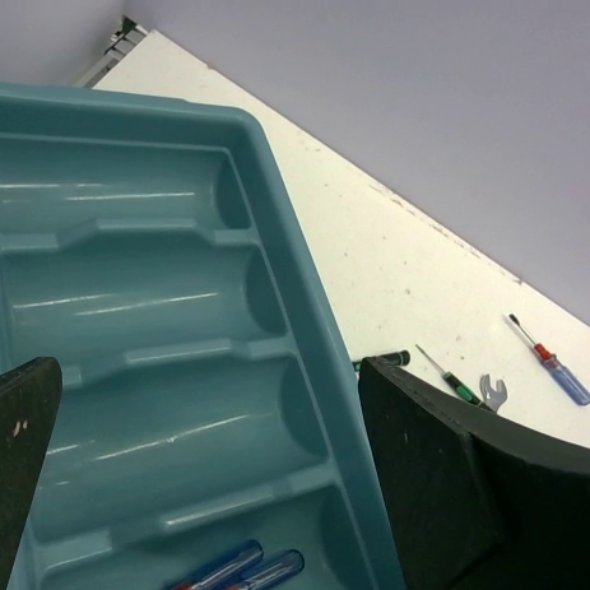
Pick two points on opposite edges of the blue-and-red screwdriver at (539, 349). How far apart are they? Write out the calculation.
Actual span ≈ 15.6 cm
Opposite edges: (508, 315), (587, 403)
Span in the image = √((587 - 508)² + (403 - 315)²) = 118 px
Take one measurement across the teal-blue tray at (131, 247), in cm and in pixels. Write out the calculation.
Actual span ≈ 41.1 cm
Opposite edges: (131, 96), (199, 564)
Span in the image = √((199 - 131)² + (564 - 96)²) = 473 px
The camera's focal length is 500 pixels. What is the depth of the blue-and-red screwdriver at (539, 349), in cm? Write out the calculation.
Depth = focal length · actual span / span in the image = 500 · 15.6 / 118 = 66.1 cm
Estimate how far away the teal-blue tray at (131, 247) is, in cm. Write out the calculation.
Depth = focal length · actual span / span in the image = 500 · 41.1 / 473 = 43.4 cm
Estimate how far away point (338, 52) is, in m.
0.610
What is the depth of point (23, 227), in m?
0.451
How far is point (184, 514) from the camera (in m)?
0.340
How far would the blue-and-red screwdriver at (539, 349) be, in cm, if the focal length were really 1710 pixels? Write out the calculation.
Depth = focal length · actual span / span in the image = 1710 · 15.6 / 118 = 226.1 cm
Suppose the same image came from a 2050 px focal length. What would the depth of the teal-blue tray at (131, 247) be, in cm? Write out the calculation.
Depth = focal length · actual span / span in the image = 2050 · 41.1 / 473 = 178.1 cm
